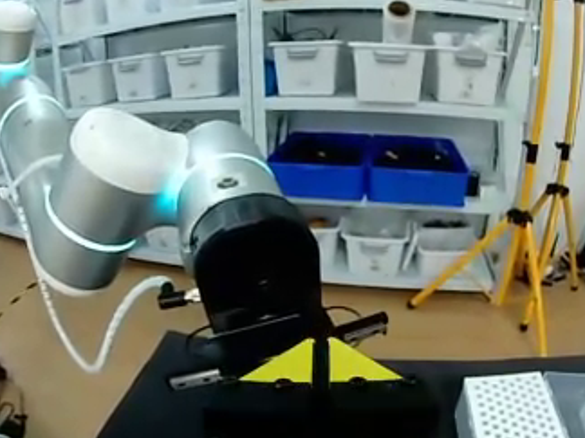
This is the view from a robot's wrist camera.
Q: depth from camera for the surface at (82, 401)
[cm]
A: around 124.3 cm
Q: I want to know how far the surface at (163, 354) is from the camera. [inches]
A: around 20.8 in
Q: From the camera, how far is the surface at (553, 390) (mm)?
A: around 363 mm
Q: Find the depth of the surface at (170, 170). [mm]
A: around 314 mm
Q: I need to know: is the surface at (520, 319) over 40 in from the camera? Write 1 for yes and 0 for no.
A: 1
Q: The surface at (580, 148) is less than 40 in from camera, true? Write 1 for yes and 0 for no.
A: 0
